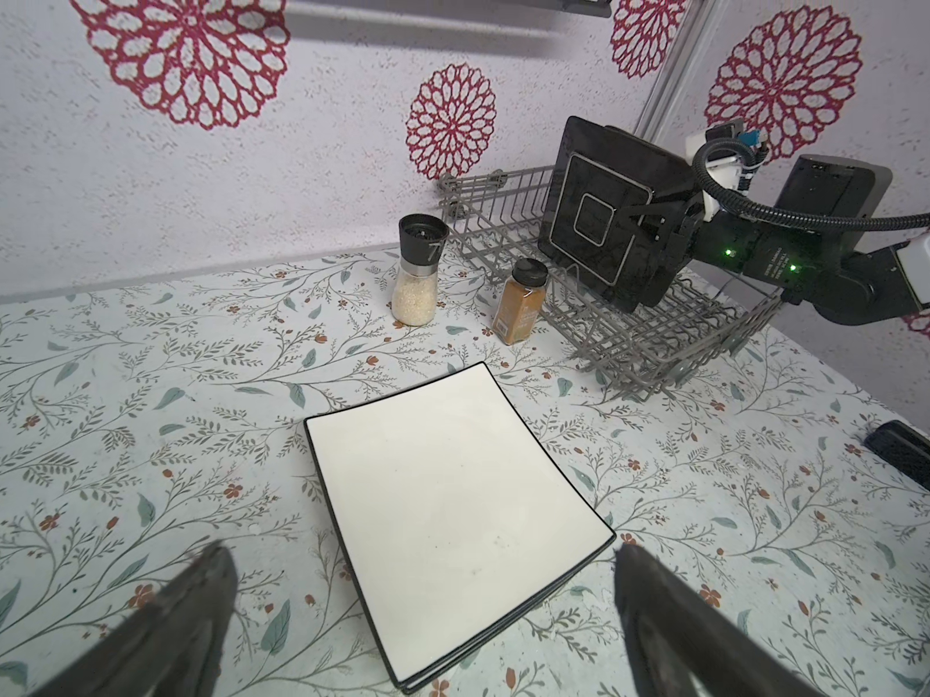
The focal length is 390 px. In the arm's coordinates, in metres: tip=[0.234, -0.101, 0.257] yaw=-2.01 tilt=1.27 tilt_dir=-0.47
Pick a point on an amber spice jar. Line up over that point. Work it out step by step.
Amber spice jar: at (523, 294)
Spot straight below the gripper: below the picture
Error right in the picture ≈ 0.143 m
Error up in the picture ≈ 0.364 m
Picture right, in the arm's axes = (cos(yaw), sin(yaw)) = (cos(-2.01), sin(-2.01)) = (-0.425, -0.905)
Picture up, in the arm's axes = (-sin(yaw), cos(yaw)) = (0.905, -0.425)
Move = error right · picture right + error up · picture up = 0.143 · (-0.425, -0.905) + 0.364 · (0.905, -0.425) = (0.269, -0.284) m
Goal = tip + move = (0.234, -0.101) + (0.269, -0.284) = (0.503, -0.385) m
Distance to move = √(0.269² + (-0.284)²) = 0.391 m
Lined up to begin with (within 0.02 m)? 0.391 ≥ 0.02, so no
